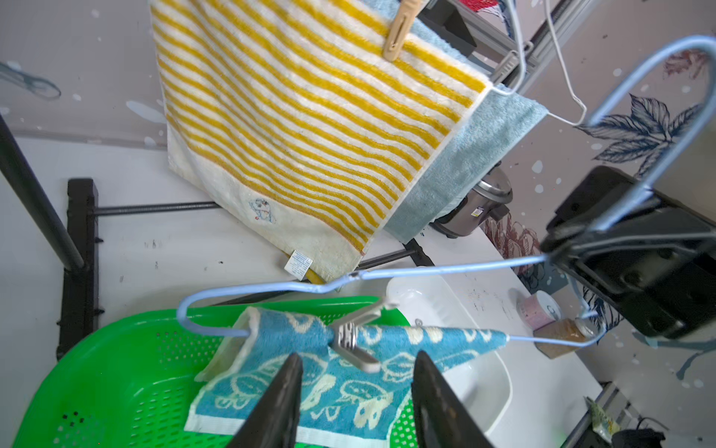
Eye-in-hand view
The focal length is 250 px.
Input: How much further along its pointing direction must the tool tip go to reach the level of the teal-blue towel at (349, 387)?
Output: 7.7 centimeters.
Input: Am I, at my fingertips, closer than 4 centimeters to the grey clothespin at (345, 336)?
Output: No.
Input: Up or down in my own frame, to aim at the teal-blue towel at (349, 387)?
Output: Down.
Input: distance left right from fingers to the teal-blue towel at (349, 387)?
Output: Left: 0.6 centimeters.
